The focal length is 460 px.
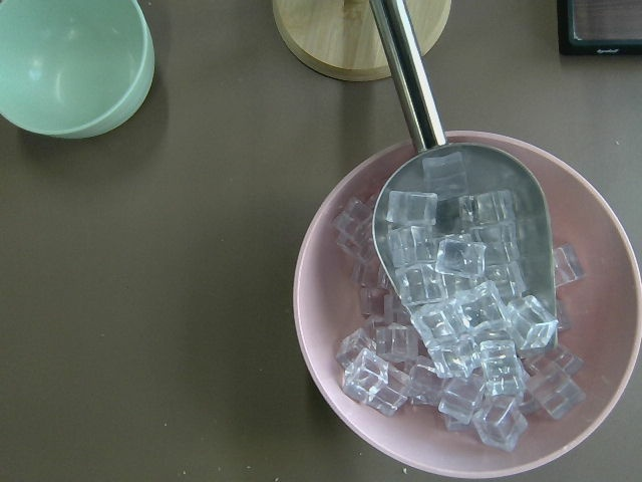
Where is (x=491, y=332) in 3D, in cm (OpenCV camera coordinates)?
(10.2, 5.6, 27.8)

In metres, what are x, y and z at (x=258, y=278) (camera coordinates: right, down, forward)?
(-0.052, 0.032, 0.380)

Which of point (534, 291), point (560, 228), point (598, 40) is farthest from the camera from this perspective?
point (598, 40)

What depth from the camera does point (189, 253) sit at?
386 millimetres

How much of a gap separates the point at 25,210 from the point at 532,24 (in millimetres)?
460

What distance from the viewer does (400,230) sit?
288 millimetres

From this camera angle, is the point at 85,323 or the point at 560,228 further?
the point at 85,323

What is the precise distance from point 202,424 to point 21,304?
18.4 cm

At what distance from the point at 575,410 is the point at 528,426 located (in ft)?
0.096

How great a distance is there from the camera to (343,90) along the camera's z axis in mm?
393

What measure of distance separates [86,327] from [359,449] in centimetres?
24.3

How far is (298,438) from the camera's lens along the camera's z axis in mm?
364

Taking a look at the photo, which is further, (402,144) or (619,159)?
(619,159)

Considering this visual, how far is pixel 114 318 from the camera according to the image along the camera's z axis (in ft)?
1.258

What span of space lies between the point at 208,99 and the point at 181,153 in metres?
0.052

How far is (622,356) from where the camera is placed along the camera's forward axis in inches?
10.56

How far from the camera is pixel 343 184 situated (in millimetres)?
283

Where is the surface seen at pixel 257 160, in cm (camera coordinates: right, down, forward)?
(-5.4, -6.7, 39.1)

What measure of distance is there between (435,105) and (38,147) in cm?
34.4

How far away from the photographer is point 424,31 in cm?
38.3

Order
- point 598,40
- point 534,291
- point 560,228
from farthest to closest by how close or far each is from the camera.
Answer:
1. point 598,40
2. point 560,228
3. point 534,291

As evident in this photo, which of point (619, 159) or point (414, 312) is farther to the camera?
point (619, 159)

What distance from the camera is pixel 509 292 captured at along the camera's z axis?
0.279m
